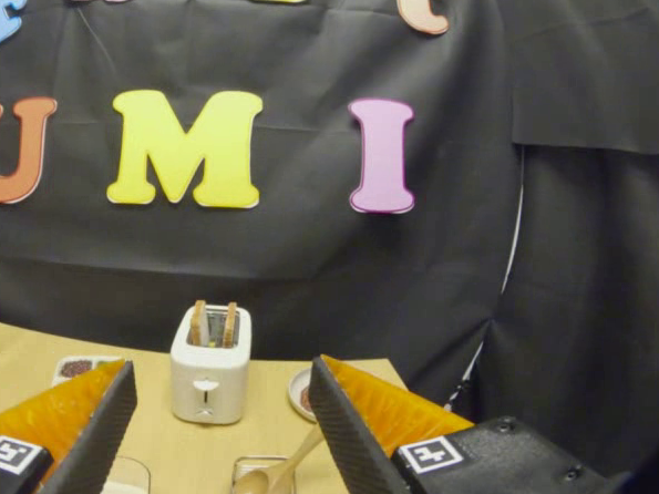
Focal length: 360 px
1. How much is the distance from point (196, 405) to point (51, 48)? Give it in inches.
Roughly 39.2 in.
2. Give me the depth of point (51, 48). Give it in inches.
Looks like 21.8 in.
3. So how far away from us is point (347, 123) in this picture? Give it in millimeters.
Roughly 817 mm from the viewpoint.
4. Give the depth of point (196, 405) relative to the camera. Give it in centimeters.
About 49.0 cm from the camera.
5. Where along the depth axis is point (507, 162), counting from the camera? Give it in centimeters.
Somewhere near 93.2 cm.
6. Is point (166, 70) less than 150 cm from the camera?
Yes
